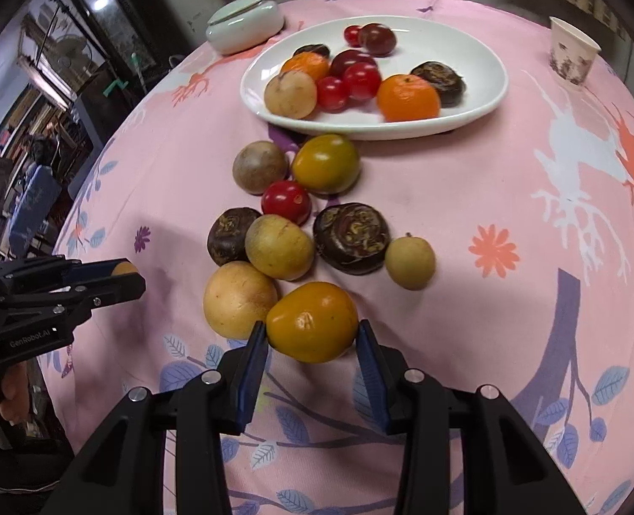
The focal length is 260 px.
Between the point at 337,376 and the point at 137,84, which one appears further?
the point at 137,84

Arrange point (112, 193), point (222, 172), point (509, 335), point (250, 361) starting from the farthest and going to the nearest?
1. point (112, 193)
2. point (222, 172)
3. point (509, 335)
4. point (250, 361)

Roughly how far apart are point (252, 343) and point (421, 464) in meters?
0.076

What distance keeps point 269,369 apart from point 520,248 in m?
0.169

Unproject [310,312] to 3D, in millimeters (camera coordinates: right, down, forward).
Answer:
(-3, 23, 110)

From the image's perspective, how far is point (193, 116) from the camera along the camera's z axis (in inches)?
10.45

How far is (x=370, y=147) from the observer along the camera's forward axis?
0.175m

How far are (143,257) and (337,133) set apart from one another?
7.71 inches

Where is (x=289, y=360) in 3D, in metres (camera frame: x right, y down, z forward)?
(-0.016, 0.059, 0.140)

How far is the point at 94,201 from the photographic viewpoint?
0.269 metres

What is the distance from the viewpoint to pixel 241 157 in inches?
6.65

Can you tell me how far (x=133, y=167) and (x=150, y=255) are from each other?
6.47 inches

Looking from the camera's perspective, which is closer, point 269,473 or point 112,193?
point 269,473

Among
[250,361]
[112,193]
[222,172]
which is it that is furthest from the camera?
[112,193]

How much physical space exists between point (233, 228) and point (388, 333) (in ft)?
0.367

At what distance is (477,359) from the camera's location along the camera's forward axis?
11.2 cm

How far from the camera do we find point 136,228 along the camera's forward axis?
21.9 cm

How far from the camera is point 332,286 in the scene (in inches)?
4.76

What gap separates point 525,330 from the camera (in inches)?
4.23

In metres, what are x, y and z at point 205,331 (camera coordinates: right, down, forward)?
(-0.076, 0.050, 0.160)

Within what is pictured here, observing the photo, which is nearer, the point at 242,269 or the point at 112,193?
the point at 242,269

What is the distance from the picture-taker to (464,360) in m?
0.114

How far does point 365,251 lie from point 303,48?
0.810ft
